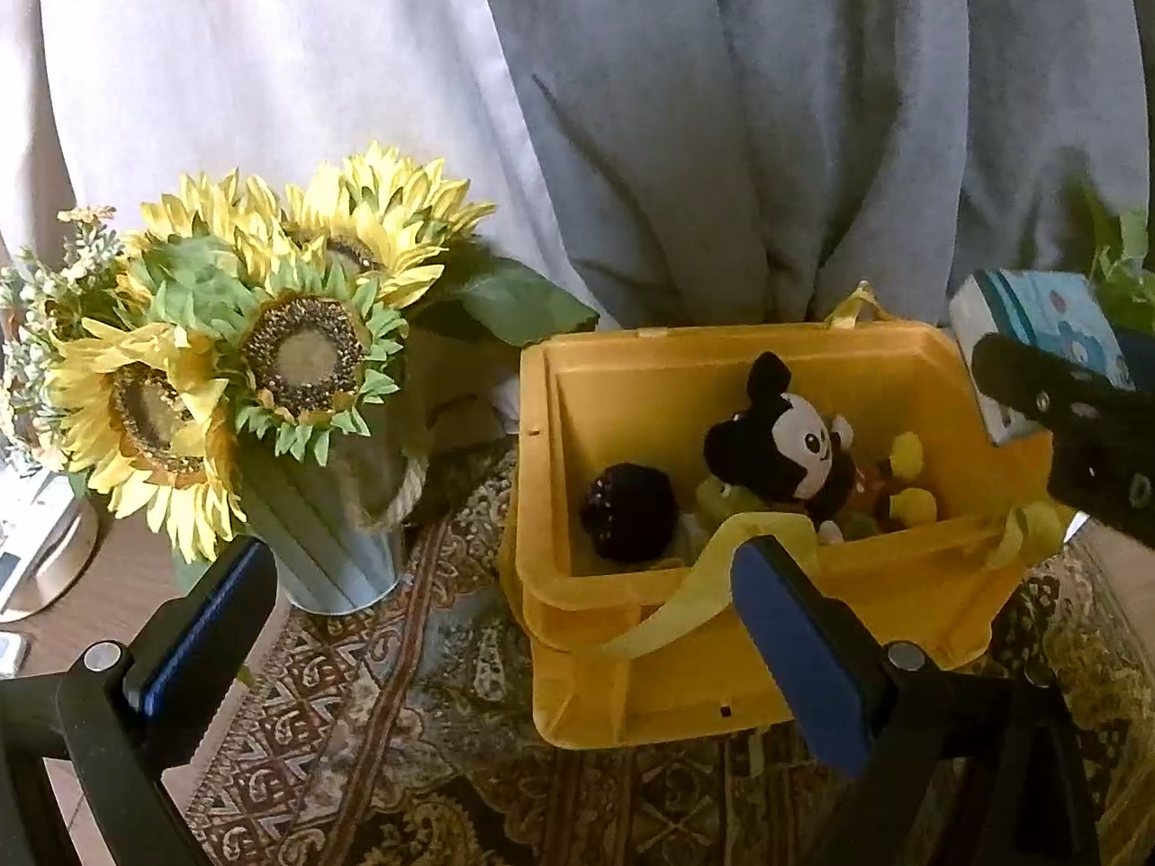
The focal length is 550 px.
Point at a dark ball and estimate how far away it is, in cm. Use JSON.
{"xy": [629, 511], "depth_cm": 31.4}
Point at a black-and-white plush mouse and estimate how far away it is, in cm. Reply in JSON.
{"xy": [789, 441], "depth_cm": 27.3}
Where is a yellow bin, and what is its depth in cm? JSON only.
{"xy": [648, 689], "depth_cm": 22.5}
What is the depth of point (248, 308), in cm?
18.3
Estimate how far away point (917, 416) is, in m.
0.305
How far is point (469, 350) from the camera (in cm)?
44.4
